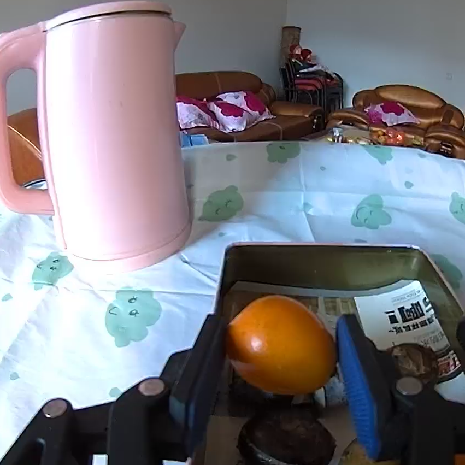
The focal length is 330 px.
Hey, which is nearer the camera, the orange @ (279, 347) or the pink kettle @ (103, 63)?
the orange

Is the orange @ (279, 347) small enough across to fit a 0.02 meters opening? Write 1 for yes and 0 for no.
0

